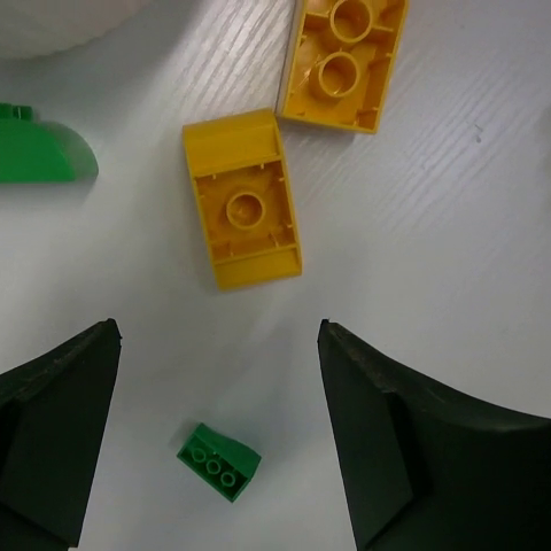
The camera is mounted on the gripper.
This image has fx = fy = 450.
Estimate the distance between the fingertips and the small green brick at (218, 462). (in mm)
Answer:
The small green brick at (218, 462) is 75 mm away.
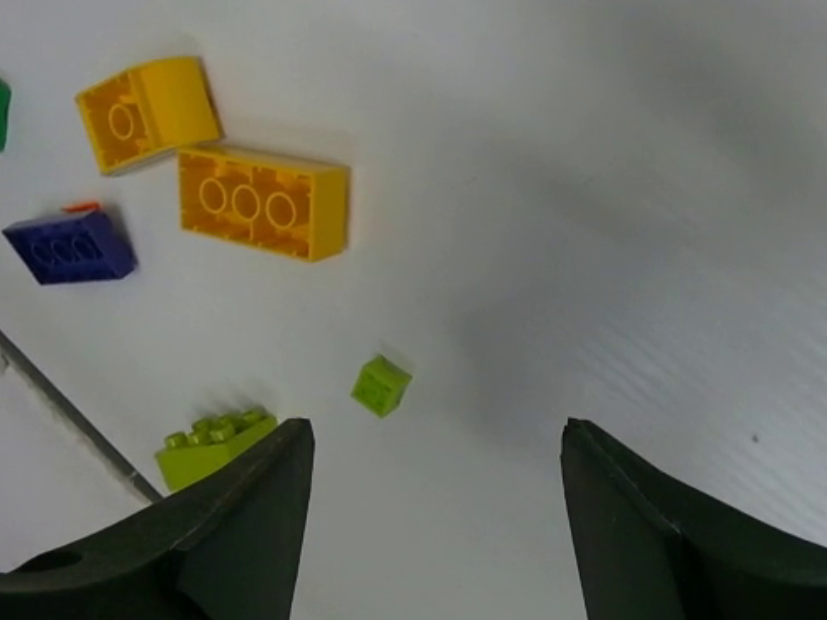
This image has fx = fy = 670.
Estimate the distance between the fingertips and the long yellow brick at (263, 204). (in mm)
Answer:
The long yellow brick at (263, 204) is 130 mm away.
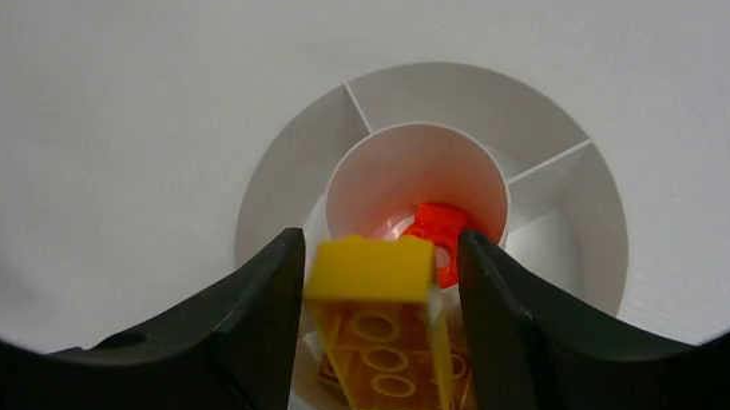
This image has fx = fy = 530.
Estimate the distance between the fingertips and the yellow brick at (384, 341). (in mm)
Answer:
The yellow brick at (384, 341) is 27 mm away.
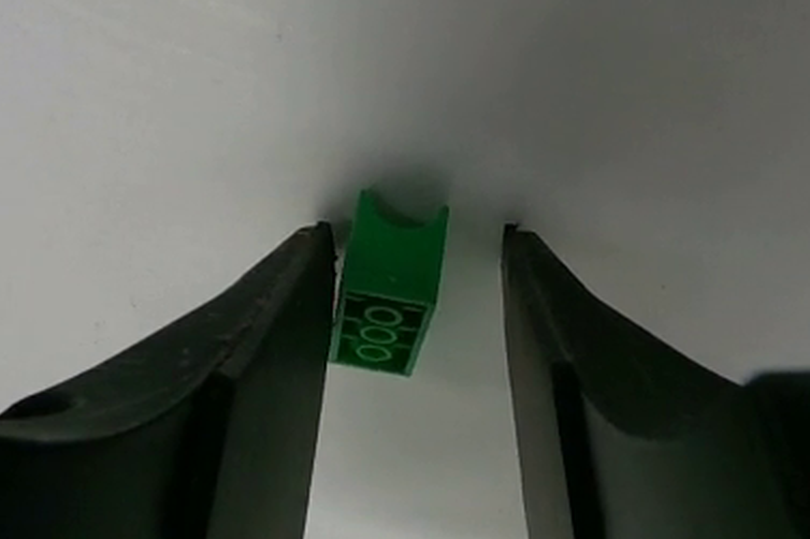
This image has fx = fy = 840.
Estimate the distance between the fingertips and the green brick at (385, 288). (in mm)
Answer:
The green brick at (385, 288) is 16 mm away.
